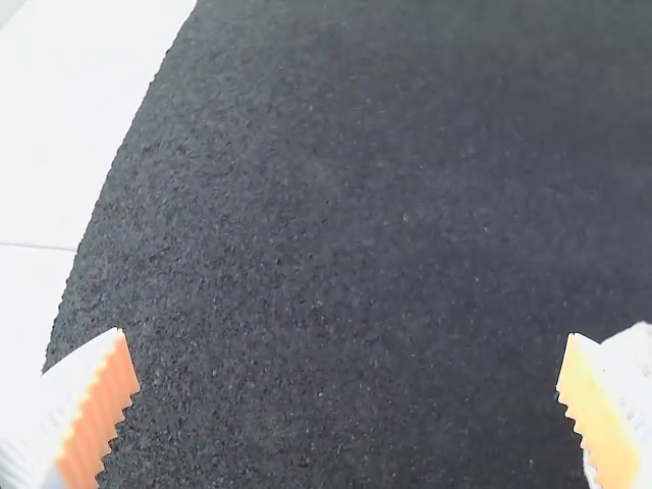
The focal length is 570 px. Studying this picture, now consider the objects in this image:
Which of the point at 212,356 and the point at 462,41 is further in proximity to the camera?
the point at 462,41

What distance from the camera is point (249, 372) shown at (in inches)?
9.08

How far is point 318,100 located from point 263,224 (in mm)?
96

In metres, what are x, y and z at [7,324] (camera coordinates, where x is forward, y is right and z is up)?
(0.251, -0.189, -0.038)

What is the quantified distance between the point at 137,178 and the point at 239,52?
0.404 ft

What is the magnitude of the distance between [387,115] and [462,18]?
0.437 feet

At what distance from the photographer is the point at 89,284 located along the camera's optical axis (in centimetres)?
25.2

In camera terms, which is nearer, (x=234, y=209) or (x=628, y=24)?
(x=234, y=209)

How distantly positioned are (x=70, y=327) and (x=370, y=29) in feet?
0.92

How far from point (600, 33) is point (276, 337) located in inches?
14.13

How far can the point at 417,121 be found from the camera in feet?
1.04

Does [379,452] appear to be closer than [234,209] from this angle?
Yes

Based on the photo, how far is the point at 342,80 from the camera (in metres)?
0.34

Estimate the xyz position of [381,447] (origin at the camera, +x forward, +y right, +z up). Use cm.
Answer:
(21.3, 1.2, -7.7)

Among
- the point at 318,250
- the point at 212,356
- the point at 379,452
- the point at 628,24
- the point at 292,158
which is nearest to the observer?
the point at 379,452

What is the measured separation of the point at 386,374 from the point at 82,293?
15.2cm

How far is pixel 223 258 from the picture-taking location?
262 mm

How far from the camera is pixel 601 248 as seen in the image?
0.881 feet

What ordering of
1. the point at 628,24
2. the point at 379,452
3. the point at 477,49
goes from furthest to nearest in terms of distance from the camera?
the point at 628,24 > the point at 477,49 > the point at 379,452

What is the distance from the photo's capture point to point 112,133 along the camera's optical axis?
32.2 cm

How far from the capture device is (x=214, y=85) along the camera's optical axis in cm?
33.5

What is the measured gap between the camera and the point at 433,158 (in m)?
0.30

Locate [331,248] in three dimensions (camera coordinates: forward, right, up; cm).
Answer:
(26.6, -0.9, 0.3)
